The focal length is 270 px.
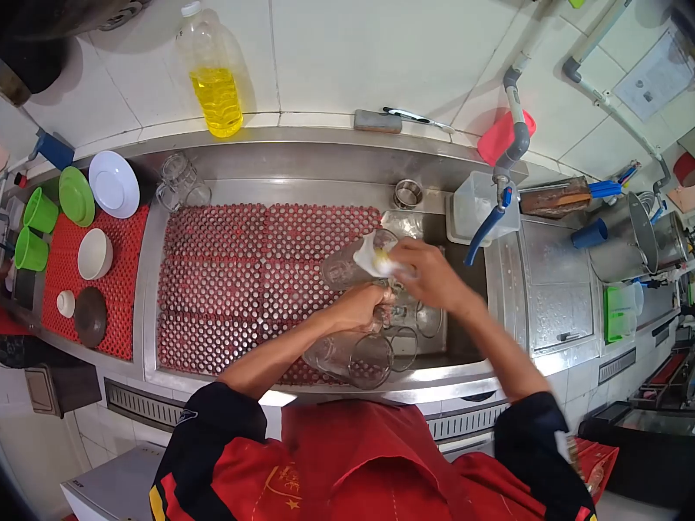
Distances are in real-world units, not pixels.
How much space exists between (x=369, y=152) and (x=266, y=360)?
462mm

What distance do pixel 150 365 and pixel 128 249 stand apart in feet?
1.068

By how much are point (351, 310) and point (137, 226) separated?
650mm

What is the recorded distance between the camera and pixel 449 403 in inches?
49.90

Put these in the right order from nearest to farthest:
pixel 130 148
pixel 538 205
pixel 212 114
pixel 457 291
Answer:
1. pixel 457 291
2. pixel 212 114
3. pixel 130 148
4. pixel 538 205

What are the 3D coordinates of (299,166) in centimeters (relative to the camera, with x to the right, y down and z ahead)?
(-11.5, -22.5, 60.5)

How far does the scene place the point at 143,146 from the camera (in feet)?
1.576

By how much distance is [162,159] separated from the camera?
50.8cm

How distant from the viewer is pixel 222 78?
368 millimetres

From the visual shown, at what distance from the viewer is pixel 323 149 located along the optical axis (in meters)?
0.554

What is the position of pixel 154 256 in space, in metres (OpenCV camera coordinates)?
(-0.503, -0.010, 0.568)

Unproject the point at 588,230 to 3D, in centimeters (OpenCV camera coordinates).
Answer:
(79.2, -10.0, 61.1)

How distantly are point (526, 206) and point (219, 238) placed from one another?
874mm

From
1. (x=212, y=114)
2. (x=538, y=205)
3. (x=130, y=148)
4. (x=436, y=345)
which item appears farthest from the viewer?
(x=436, y=345)

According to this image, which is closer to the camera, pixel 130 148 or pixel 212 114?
pixel 212 114

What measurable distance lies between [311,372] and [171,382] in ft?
1.179

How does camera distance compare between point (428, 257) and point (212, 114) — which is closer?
point (428, 257)

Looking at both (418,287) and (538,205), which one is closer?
(418,287)

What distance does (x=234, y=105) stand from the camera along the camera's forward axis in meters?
0.421

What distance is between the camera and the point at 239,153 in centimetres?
56.9

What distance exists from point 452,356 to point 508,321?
275 millimetres

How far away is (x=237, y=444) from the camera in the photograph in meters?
0.203

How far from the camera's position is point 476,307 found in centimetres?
33.2
